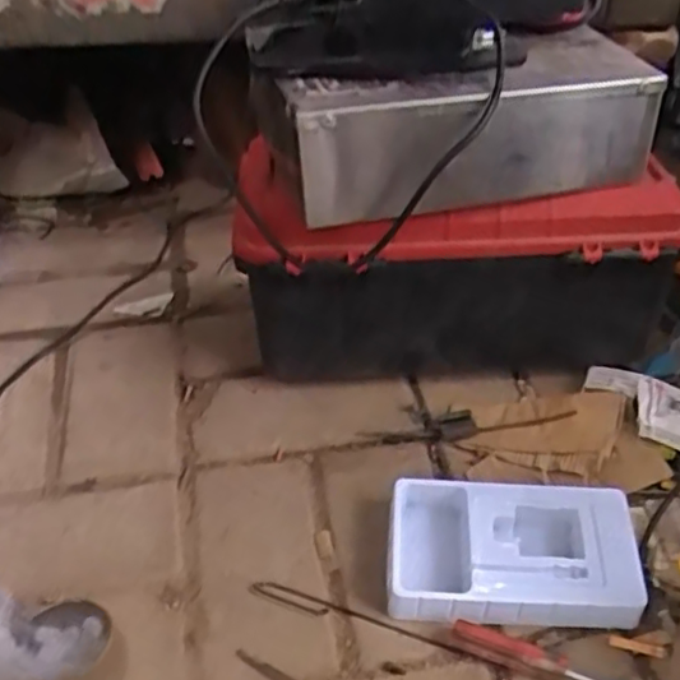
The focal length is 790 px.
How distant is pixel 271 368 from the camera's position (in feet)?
2.267

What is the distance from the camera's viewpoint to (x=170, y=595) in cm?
55.7

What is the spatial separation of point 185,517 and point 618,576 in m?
0.320

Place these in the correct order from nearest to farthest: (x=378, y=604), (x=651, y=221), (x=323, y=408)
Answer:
(x=378, y=604) < (x=651, y=221) < (x=323, y=408)

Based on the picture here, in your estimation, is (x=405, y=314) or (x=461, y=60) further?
(x=405, y=314)

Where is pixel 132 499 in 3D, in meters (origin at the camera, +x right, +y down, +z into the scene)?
(-0.159, 0.124, 0.619)

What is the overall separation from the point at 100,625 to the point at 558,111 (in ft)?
1.509

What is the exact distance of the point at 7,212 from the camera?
989 mm

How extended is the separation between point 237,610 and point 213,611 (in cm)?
1.7

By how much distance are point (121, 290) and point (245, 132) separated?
203mm

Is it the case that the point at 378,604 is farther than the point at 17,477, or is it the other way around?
the point at 17,477

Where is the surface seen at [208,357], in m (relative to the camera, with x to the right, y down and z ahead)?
(-0.120, 0.018, 0.745)

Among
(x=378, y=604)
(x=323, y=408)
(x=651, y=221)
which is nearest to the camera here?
(x=378, y=604)

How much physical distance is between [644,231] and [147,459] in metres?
0.435

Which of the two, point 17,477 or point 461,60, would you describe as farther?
point 17,477

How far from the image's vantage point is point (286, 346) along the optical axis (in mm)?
677

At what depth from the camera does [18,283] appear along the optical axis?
34.06 inches

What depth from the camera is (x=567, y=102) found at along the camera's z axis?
1.841 ft

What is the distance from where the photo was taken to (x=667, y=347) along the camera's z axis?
72.4 cm

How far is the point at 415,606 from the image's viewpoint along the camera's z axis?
20.71 inches

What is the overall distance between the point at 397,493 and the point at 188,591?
0.164 m

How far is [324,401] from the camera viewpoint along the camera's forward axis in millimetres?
690

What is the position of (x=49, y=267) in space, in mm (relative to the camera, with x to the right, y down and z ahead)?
(-313, -76, 903)
